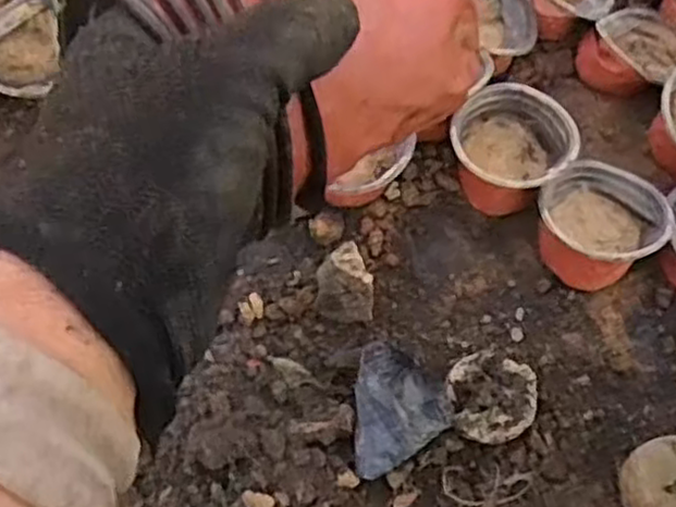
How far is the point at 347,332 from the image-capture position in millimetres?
640

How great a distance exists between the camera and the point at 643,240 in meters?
0.633

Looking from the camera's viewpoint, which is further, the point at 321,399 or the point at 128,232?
the point at 321,399

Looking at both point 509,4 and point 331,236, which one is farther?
point 509,4

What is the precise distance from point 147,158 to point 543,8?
0.628 m

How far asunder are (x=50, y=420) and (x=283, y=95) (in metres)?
0.095

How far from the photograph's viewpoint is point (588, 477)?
23.50 inches

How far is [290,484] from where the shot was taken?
56.0 cm

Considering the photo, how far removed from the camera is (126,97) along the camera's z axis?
7.00 inches

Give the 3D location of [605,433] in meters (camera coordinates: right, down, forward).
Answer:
(0.211, 0.142, 0.616)

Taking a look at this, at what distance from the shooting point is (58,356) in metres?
0.155

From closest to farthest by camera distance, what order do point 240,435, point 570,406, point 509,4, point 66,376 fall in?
point 66,376
point 240,435
point 570,406
point 509,4

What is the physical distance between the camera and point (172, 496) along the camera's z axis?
0.562m

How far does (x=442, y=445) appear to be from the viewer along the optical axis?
0.588 metres

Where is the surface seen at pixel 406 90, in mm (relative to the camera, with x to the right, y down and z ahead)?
(23, -54, 262)

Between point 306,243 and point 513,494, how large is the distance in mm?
257

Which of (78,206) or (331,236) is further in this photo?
(331,236)

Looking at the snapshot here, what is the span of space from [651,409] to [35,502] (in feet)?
1.895

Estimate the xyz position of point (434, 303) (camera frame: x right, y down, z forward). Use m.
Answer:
(0.080, 0.041, 0.648)

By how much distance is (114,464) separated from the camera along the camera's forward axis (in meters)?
0.167

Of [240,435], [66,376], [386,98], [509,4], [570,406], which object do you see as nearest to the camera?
[66,376]

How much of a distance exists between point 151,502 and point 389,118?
0.395m

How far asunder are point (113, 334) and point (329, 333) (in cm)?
47.5
